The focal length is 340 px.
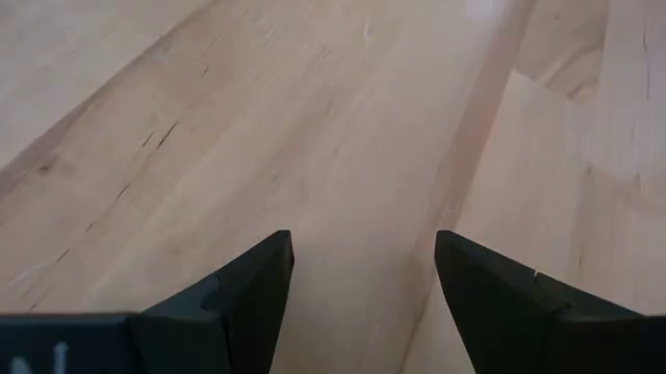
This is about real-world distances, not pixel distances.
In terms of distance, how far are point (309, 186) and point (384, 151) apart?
0.106 ft

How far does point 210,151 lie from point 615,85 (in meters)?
0.199

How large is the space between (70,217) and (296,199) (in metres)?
0.065

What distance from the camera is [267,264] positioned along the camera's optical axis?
0.082m

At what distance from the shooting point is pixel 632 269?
0.419 feet

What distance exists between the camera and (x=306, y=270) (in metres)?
0.103

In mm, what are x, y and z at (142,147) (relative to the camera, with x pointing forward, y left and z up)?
(108, 62, 14)

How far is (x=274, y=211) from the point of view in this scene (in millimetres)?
108

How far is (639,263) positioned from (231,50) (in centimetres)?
17.9

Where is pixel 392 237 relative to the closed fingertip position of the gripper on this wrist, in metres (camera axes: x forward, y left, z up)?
(0.003, -0.009, 0.003)

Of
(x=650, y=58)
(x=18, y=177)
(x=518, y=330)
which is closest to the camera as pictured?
(x=518, y=330)

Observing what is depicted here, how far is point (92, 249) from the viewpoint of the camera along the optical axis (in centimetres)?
9.3

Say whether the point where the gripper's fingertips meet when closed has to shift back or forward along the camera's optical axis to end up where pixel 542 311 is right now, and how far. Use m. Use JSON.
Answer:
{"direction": "back", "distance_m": 0.050}

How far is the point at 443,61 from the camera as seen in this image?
0.499 ft

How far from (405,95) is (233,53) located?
2.77 inches

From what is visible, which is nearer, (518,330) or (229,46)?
(518,330)

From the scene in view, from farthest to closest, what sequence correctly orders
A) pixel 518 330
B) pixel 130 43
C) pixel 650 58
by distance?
pixel 650 58 → pixel 130 43 → pixel 518 330

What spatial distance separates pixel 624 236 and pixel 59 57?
8.69 inches

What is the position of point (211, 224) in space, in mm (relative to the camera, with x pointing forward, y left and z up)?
(102, 38, -11)

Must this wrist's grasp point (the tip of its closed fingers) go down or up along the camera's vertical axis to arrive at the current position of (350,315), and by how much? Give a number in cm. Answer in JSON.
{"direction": "down", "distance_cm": 1.8}

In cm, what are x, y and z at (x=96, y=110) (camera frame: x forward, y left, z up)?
(10.9, 7.8, 2.6)

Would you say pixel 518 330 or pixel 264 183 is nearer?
pixel 518 330

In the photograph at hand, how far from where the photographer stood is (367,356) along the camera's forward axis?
97 millimetres

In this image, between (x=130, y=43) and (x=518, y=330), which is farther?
(x=130, y=43)

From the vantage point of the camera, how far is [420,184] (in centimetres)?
12.3

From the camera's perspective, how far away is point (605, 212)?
136mm

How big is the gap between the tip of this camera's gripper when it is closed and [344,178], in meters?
0.026
